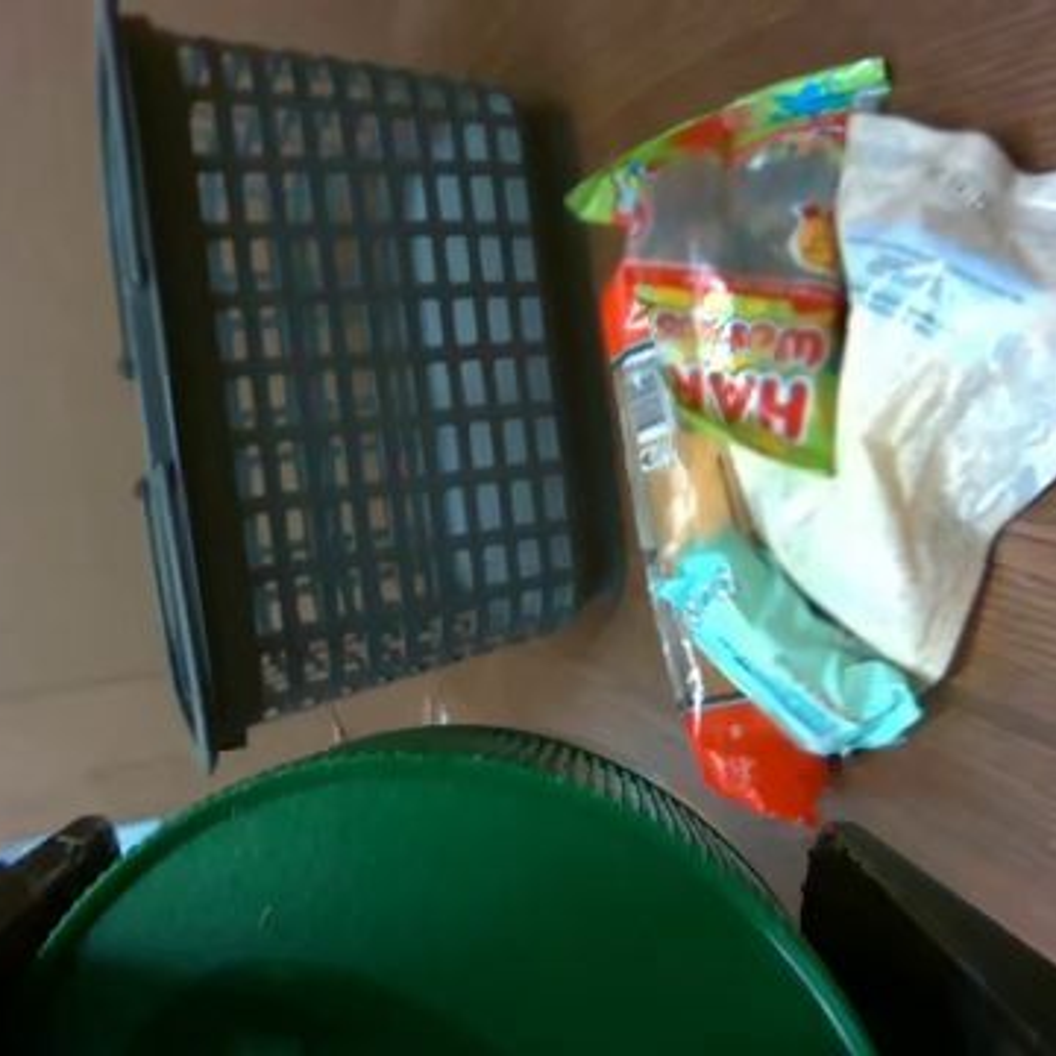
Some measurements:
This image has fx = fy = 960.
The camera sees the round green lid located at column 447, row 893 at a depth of 7.1 centimetres.
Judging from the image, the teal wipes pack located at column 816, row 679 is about 11.5 centimetres long.
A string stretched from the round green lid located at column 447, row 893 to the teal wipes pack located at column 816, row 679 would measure 35.6 centimetres.
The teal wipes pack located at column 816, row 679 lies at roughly 39.2 centimetres from the camera.
